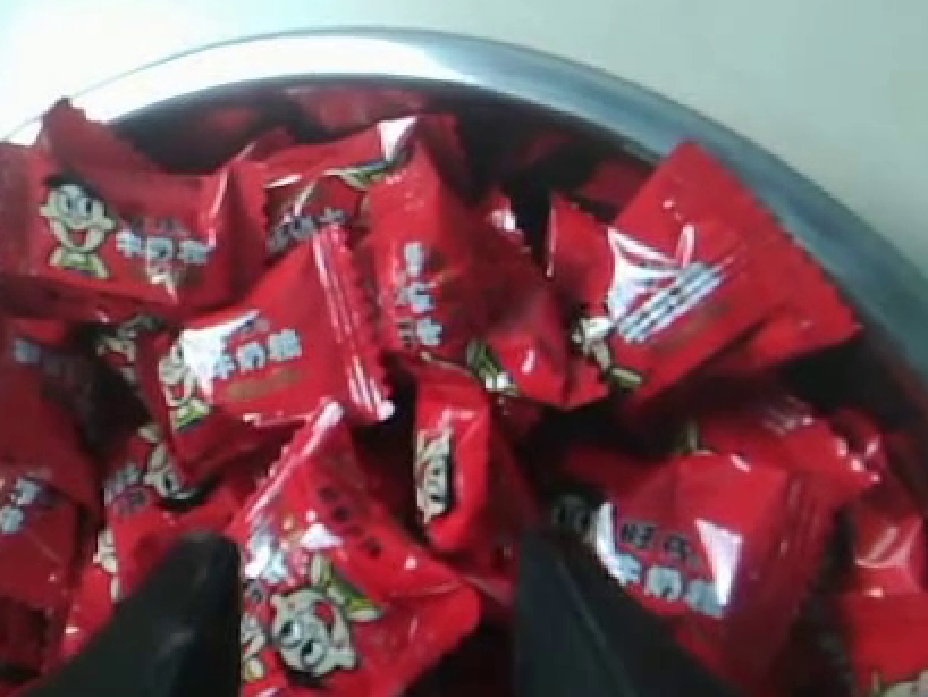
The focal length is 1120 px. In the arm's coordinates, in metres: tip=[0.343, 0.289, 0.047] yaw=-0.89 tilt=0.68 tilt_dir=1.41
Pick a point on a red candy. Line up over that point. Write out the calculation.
Red candy: at (255, 366)
Where the gripper would land: (430, 597)
Gap right in the image: about -0.034 m
Gap up in the image: about 0.029 m
Image right, in the arm's axes = (cos(yaw), sin(yaw)) = (cos(-0.89), sin(-0.89)) = (0.629, -0.777)
Image up, in the arm's axes = (-sin(yaw), cos(yaw)) = (0.777, 0.629)
Move = gap right * image right + gap up * image up = -0.034 * (0.629, -0.777) + 0.029 * (0.777, 0.629) = (0.001, 0.045) m
New position = tip + move = (0.343, 0.289) + (0.001, 0.045) = (0.344, 0.334) m
Distance to move = sqrt(0.001^2 + 0.045^2) = 0.045 m
Lined up to begin with (within 0.02 m)? 0.045 >= 0.02, so no
